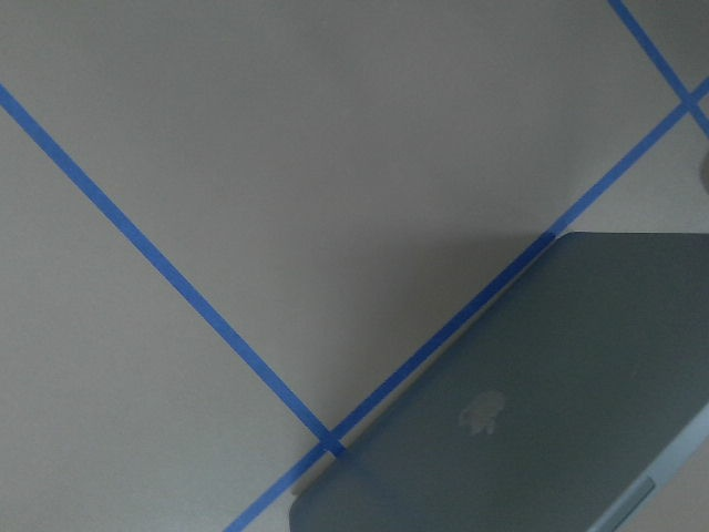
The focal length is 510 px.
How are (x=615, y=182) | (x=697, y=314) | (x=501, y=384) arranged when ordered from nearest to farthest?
(x=697, y=314) < (x=501, y=384) < (x=615, y=182)

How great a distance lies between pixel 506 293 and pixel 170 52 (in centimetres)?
30.7

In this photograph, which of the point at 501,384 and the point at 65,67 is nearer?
the point at 501,384

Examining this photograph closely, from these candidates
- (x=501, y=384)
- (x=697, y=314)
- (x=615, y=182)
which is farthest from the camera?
(x=615, y=182)

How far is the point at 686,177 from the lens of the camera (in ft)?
1.405

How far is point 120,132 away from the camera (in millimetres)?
363

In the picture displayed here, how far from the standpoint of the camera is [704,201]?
43.1 centimetres

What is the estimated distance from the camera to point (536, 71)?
0.406 m

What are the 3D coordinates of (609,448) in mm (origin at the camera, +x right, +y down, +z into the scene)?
(109, 77, 220)

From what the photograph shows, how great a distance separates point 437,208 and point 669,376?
0.210 meters

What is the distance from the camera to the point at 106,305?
14.46 inches

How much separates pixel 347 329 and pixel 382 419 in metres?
0.072

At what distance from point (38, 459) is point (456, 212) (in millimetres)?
356

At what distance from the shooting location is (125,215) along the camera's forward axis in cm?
36.6

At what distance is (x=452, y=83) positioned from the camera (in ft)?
1.301

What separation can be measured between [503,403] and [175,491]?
247 millimetres

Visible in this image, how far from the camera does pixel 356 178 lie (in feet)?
1.275

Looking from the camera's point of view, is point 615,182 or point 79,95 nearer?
point 79,95

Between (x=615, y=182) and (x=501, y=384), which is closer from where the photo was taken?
(x=501, y=384)

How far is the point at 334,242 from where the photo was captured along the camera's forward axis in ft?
1.273

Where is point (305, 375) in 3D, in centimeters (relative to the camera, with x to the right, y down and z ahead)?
(-3.7, 8.1, 38.9)

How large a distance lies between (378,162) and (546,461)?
9.40 inches

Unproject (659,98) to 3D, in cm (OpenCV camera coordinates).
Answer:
(25.2, -14.0, 42.2)
